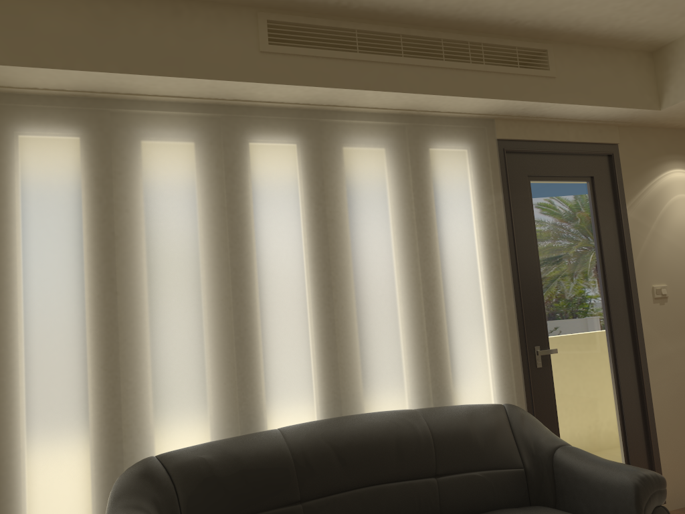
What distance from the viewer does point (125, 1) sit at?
277 cm

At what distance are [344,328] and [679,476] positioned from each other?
2.57m

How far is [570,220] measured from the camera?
156 inches

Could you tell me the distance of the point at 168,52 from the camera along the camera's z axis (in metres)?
2.81

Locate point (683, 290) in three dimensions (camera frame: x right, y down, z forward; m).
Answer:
(2.40, 0.23, 4.17)

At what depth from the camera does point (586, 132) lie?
402 centimetres

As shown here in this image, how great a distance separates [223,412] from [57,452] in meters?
0.75

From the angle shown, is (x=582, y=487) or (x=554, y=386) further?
(x=554, y=386)

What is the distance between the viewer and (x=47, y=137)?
2834 mm

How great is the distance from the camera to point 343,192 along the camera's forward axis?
3.33m

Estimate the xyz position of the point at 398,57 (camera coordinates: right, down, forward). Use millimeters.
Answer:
(305, -1089, 3234)

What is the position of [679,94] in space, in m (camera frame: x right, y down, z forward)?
(2.14, -1.03, 3.76)

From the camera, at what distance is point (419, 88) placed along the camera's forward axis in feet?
10.7

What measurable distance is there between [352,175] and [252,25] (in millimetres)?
949

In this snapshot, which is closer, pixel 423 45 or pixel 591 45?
pixel 423 45

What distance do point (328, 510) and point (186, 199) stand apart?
64.7 inches

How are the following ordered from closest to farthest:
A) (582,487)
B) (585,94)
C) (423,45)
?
(582,487)
(423,45)
(585,94)

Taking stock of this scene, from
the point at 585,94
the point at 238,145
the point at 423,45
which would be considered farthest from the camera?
the point at 585,94

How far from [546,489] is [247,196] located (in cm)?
214

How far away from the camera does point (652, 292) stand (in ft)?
13.3

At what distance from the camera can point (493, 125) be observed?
148 inches

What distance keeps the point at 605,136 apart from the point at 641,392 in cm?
174

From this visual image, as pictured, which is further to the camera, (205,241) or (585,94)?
(585,94)
